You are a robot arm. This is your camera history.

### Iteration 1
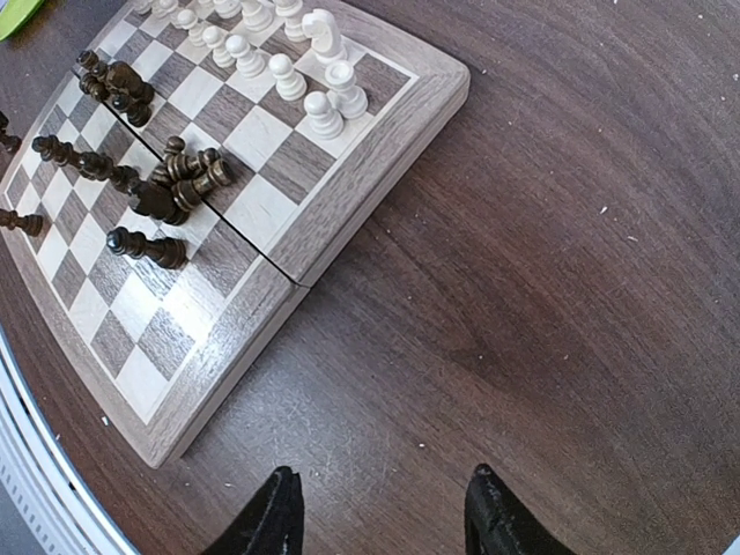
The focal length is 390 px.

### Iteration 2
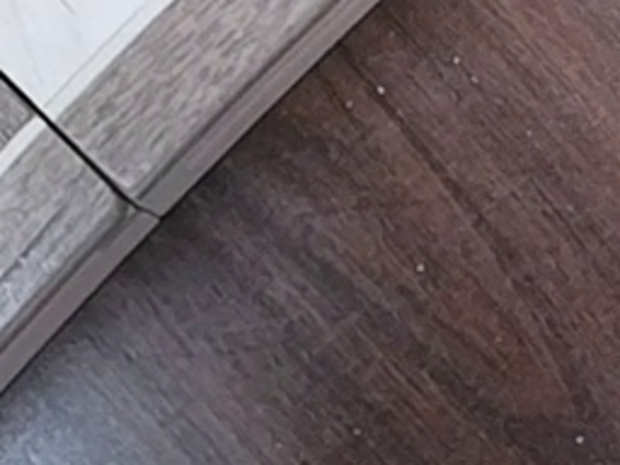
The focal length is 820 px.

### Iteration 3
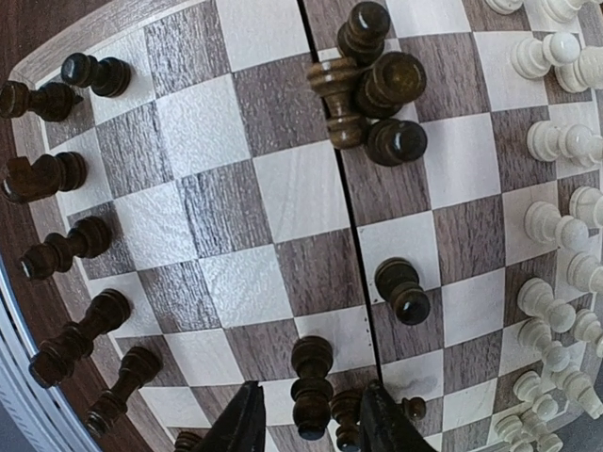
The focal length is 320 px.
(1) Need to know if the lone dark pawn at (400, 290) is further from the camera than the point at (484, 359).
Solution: no
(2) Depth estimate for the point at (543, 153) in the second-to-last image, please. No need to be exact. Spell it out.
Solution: sixteen centimetres
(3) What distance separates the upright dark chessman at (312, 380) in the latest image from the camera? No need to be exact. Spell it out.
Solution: ten centimetres
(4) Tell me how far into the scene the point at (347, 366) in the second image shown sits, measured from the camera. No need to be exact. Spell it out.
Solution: sixteen centimetres
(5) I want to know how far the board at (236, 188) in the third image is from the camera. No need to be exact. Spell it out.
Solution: eleven centimetres
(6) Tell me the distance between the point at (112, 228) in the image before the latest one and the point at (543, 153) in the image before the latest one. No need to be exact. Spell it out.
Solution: nine centimetres
